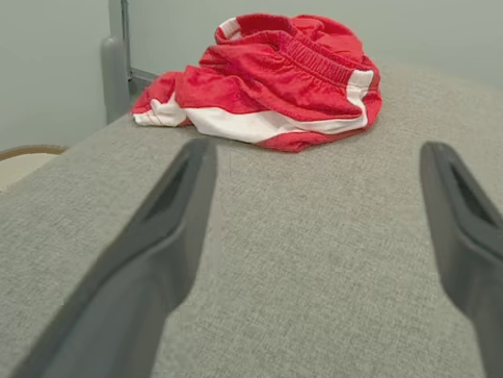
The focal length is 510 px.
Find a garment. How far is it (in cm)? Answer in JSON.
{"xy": [271, 81], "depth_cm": 38.1}
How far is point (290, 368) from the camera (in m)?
0.226
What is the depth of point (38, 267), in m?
0.263
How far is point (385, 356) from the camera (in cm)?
23.3
